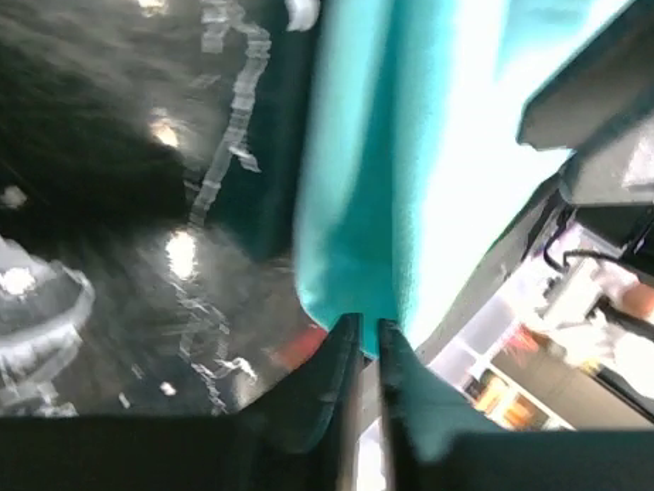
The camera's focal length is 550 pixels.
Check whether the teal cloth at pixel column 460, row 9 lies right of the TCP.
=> yes
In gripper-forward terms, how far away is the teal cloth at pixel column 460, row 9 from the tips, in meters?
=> about 0.02 meters
